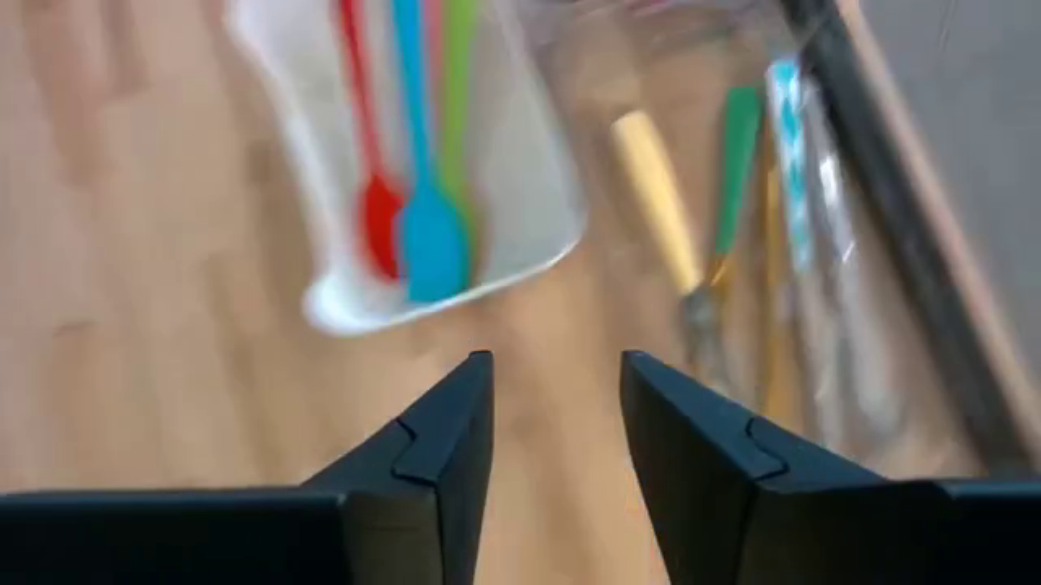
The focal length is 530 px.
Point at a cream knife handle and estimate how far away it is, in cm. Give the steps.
Position in the image: (635, 132)
Edge pixels: (628, 115), (696, 289)
Apparent span = √((696 - 628)² + (289 - 115)²) = 187 px
Real span ≈ 11.3 cm
Depth = focal length × real span / apparent span = 530 × 11.3 / 187 = 32.0 cm
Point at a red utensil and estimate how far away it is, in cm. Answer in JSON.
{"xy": [381, 197], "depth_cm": 30.6}
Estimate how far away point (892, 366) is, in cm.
29.3
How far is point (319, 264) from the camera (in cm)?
34.0
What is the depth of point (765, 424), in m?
0.07
